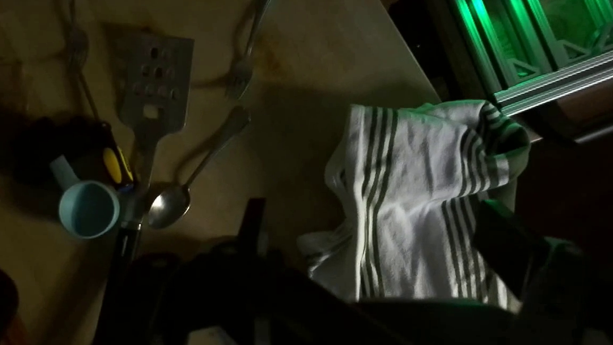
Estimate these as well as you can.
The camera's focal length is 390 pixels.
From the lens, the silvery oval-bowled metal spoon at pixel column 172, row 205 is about 507 mm away.
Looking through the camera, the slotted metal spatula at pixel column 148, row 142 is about 513 mm away.
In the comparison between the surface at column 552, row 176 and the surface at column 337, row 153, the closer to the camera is the surface at column 337, row 153.
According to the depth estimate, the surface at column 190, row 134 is 516 mm from the camera.
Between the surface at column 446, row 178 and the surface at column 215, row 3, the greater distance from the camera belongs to the surface at column 215, row 3.
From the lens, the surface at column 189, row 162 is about 514 mm away.
